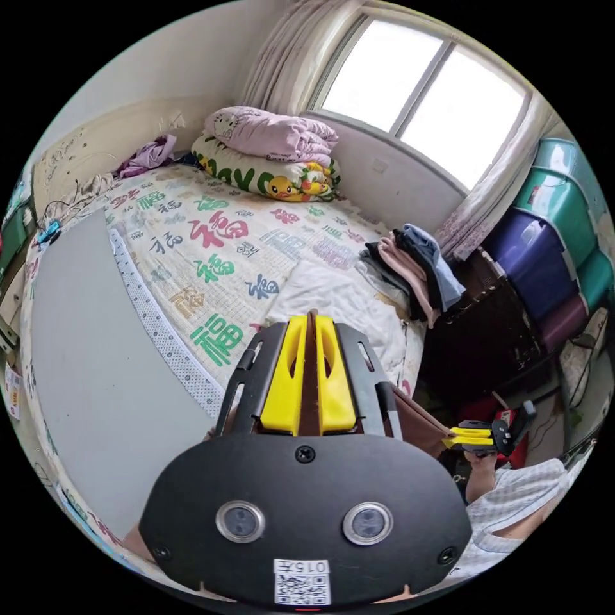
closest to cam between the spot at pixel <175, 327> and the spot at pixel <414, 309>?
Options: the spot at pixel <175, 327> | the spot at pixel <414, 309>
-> the spot at pixel <175, 327>
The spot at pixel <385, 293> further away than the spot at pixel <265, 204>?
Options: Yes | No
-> No
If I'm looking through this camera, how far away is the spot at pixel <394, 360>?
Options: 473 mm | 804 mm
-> 473 mm
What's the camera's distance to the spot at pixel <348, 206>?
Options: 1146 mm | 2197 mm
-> 1146 mm
